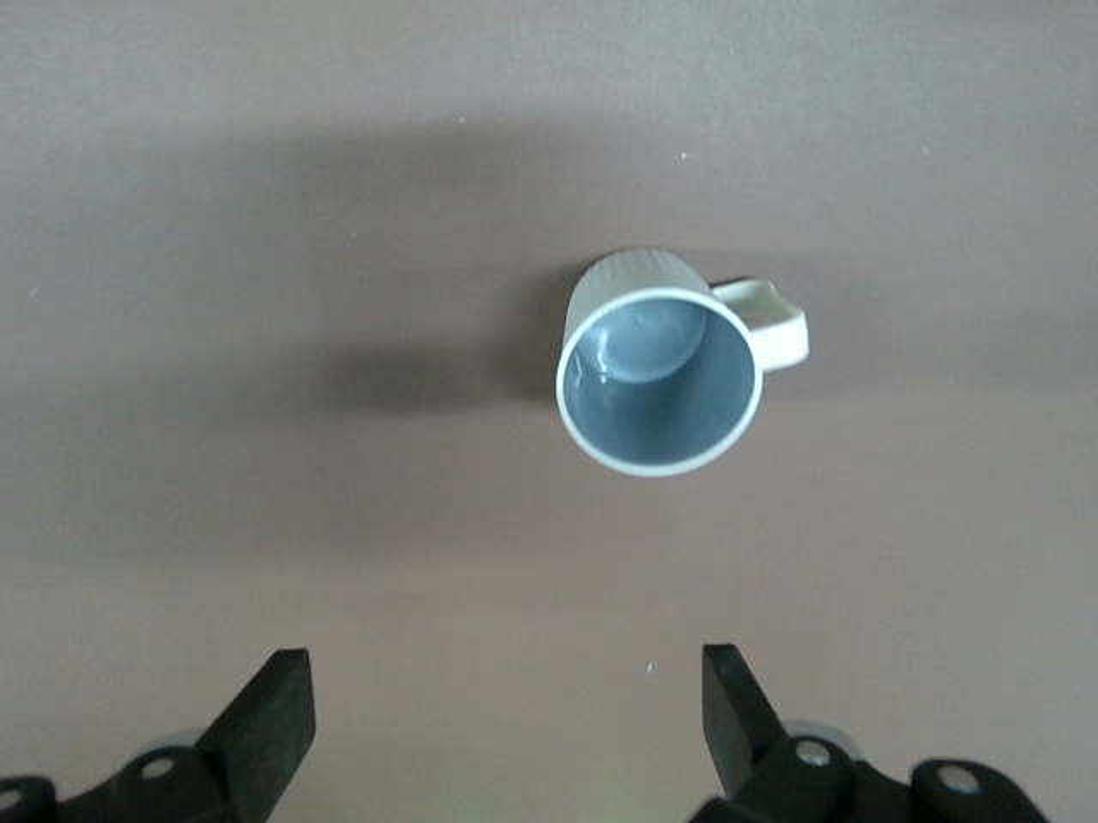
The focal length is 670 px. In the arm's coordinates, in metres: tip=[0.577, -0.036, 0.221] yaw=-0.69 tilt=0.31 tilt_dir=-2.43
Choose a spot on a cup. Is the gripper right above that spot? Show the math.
Cup: pixel (669, 352)
Where the gripper would land: (551, 353)
Gap right in the picture ≈ 0.065 m
Gap up in the picture ≈ 0.003 m
Picture right, in the arm's axes = (cos(yaw), sin(yaw)) = (cos(-0.69), sin(-0.69)) = (0.771, -0.637)
Picture up, in the arm's axes = (-sin(yaw), cos(yaw)) = (0.637, 0.771)
Move = gap right × picture right + gap up × picture up = 0.065 × (0.771, -0.637) + 0.003 × (0.637, 0.771) = (0.052, -0.039) m
New position = tip + move = (0.577, -0.036) + (0.052, -0.039) = (0.629, -0.075) m
Distance to move = √(0.052² + (-0.039)²) = 0.065 m
Lined up (within 0.02 m)? 0.065 ≥ 0.02, so no
